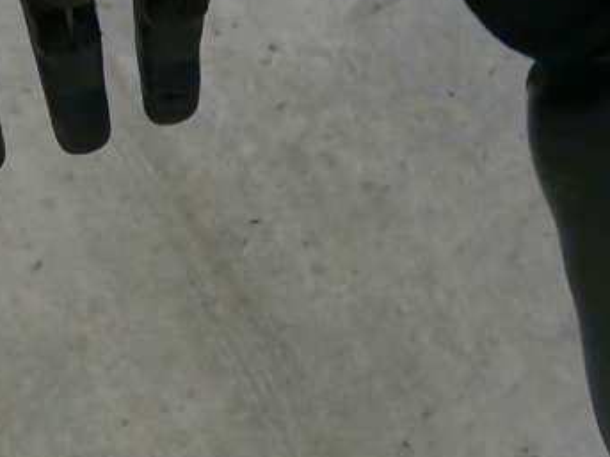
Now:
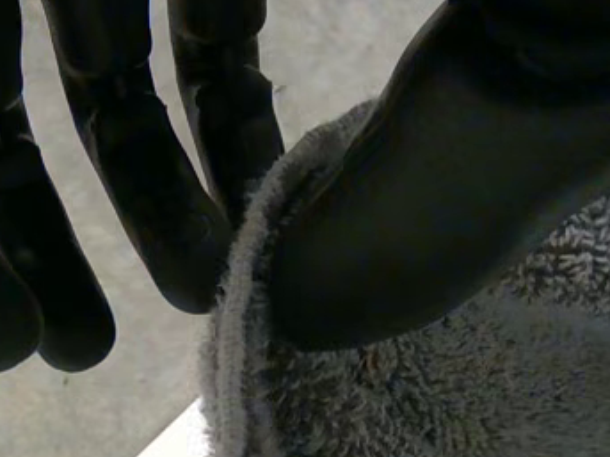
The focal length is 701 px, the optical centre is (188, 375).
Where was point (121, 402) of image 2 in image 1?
out of view
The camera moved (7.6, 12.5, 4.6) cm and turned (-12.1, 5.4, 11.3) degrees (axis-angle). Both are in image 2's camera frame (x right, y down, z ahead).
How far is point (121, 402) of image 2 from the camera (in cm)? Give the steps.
Match in image 1: out of view, so can't triangulate
Depth by eye ≈ 67.1 cm
